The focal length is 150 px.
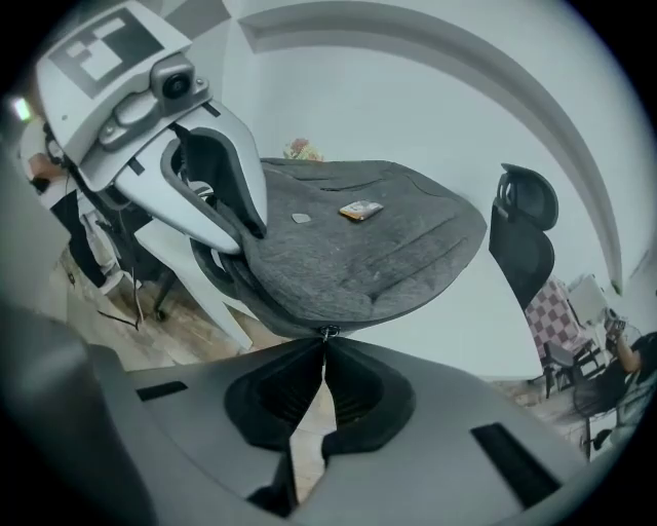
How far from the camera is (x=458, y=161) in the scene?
0.505m

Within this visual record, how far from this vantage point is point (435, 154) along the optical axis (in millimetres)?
525

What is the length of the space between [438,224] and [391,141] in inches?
23.91

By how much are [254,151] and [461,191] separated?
89.4cm

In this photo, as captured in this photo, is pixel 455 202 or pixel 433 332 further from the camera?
pixel 455 202

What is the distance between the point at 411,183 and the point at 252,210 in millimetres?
324

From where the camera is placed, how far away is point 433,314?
0.545 feet

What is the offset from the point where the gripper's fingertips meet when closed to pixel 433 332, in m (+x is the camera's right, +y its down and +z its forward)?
(0.130, 0.031, 0.043)

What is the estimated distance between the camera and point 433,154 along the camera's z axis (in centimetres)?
52.8

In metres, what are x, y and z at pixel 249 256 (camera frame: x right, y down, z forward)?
(-0.052, -0.003, 0.097)

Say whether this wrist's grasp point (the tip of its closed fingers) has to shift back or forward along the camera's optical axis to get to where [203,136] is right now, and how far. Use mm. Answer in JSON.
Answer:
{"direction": "back", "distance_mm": 32}

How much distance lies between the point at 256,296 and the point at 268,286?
0.014 meters

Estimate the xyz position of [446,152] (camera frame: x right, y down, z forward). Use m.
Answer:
(0.525, -0.477, 0.502)

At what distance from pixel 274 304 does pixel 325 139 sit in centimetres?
78.8

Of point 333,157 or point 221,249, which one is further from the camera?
point 333,157

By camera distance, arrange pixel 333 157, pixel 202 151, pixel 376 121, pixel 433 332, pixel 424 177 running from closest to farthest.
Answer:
pixel 202 151 < pixel 433 332 < pixel 424 177 < pixel 376 121 < pixel 333 157

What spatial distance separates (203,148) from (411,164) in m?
0.777

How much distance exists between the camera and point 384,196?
0.867 ft

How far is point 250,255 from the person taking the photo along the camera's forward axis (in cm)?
9.8

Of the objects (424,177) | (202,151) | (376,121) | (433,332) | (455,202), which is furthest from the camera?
(376,121)

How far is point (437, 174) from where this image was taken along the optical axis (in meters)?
0.575

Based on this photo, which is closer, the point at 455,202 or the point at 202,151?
the point at 202,151

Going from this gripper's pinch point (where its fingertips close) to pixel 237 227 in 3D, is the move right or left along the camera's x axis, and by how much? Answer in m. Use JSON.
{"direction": "left", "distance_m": 0.061}

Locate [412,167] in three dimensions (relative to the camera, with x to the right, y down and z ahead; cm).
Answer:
(39.0, -42.5, 59.8)

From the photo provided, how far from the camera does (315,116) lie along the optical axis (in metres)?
0.556

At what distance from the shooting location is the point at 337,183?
0.274 meters

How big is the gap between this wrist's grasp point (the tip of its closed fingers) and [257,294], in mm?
54
